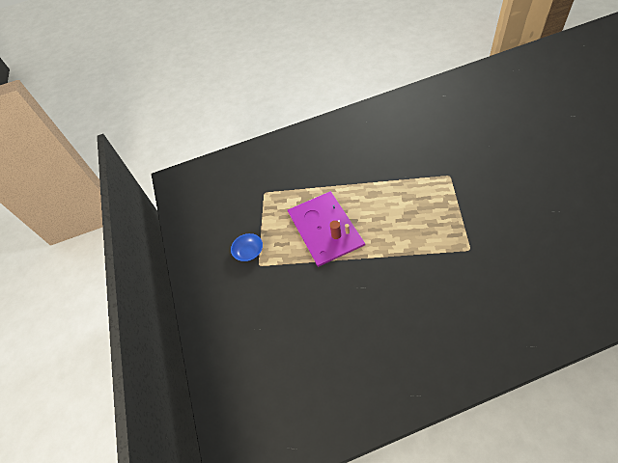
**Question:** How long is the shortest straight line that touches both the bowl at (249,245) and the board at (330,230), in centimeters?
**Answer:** 10.6 centimeters.

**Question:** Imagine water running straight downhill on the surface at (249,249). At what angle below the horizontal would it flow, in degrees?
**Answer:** 1°.

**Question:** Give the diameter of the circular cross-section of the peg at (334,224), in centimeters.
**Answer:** 2.7 centimeters.

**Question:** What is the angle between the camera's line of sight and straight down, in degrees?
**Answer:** 36°.

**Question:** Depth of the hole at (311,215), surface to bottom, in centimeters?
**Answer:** 0.4 centimeters.

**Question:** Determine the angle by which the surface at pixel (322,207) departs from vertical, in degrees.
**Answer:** 88°.

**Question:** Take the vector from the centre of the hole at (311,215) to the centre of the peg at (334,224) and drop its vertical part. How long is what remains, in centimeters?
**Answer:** 9.9 centimeters.

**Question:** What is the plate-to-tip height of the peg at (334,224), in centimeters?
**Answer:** 5.0 centimeters.

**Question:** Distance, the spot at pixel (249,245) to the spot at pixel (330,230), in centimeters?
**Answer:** 23.5 centimeters.

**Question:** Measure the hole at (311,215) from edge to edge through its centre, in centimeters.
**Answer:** 4.2 centimeters.

